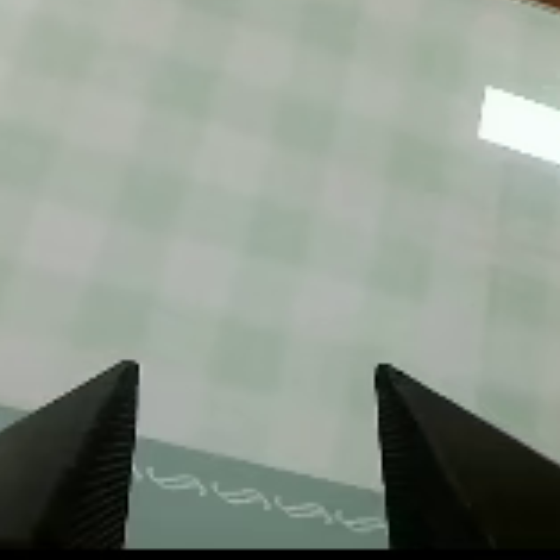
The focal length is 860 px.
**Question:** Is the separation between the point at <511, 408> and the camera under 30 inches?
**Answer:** yes

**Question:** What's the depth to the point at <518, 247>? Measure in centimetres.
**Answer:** It's about 53.8 centimetres away.

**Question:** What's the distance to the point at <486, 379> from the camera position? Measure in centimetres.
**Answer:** Somewhere near 50.5 centimetres.

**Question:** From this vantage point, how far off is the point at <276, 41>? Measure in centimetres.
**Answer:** The point at <276, 41> sits about 54.0 centimetres away.

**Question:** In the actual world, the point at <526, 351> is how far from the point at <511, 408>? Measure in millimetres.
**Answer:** About 37 millimetres apart.

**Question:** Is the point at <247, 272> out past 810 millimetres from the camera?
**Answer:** no

